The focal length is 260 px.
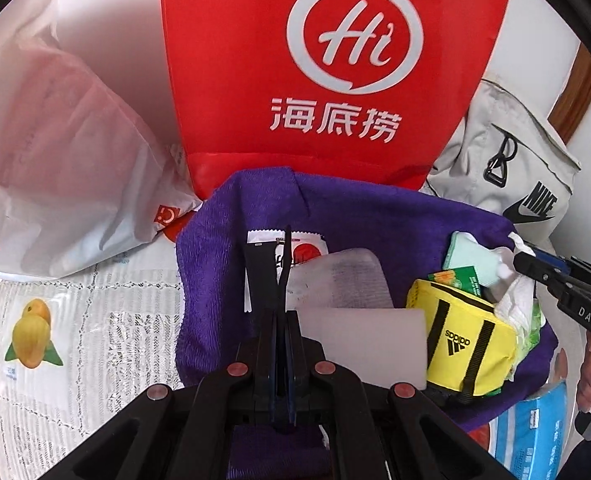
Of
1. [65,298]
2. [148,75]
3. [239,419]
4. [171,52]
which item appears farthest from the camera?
[148,75]

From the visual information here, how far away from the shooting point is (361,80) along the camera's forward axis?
13.8 cm

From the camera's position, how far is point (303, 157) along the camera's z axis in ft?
0.635

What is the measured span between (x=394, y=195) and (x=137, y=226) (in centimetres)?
21.5

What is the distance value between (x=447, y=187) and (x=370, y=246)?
0.142 m

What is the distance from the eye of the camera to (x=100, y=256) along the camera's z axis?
14.7cm

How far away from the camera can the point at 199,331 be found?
0.418 feet

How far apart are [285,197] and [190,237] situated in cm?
7.9

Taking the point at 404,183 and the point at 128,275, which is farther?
the point at 404,183

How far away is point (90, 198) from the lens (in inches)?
4.63

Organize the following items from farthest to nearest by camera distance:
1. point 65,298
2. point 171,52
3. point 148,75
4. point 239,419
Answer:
point 148,75 → point 65,298 → point 171,52 → point 239,419

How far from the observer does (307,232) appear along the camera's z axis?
210mm

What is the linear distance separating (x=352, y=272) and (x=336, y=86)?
13.3 cm

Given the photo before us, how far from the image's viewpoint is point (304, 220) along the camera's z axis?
212mm

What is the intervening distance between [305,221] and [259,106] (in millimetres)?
100

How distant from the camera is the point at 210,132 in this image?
165 mm

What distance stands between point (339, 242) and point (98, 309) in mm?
204

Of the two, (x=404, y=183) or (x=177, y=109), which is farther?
(x=404, y=183)

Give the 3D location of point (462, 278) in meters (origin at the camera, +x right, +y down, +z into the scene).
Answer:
(0.154, 0.033, 0.197)

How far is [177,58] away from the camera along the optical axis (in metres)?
0.112

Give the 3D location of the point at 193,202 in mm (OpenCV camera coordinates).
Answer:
(-90, -34, 213)

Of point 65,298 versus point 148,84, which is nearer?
point 65,298

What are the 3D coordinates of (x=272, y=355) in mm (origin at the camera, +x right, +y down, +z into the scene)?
(-8, 40, 83)
